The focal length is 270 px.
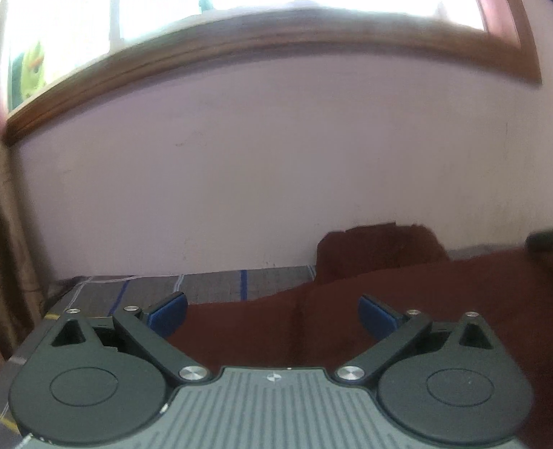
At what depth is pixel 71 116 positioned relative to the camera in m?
0.366

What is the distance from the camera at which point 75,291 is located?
409 millimetres

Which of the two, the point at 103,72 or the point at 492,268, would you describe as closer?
the point at 492,268

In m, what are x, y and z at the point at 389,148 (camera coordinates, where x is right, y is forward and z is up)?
(0.178, 0.384, 0.120)

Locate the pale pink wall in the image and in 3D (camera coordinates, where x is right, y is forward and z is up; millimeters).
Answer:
[277,164], at (1, 398, 91)

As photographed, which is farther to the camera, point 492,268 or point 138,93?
point 138,93

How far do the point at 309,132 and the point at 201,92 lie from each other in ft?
0.578

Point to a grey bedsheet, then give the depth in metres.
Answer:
(212, 285), 0.413 metres

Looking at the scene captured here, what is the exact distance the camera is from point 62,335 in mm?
67

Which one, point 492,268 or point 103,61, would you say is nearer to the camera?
point 492,268

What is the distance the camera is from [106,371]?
0.051 m

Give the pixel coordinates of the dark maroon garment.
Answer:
(403,290)

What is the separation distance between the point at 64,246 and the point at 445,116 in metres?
0.788

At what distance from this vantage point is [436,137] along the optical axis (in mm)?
371

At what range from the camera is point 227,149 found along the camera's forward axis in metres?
0.392

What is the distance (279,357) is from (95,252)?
1.470ft

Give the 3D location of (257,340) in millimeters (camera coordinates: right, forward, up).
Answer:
(-17, 226, -105)

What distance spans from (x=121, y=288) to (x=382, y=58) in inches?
22.81

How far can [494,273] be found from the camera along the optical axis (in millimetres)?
204

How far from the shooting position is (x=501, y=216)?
406 millimetres
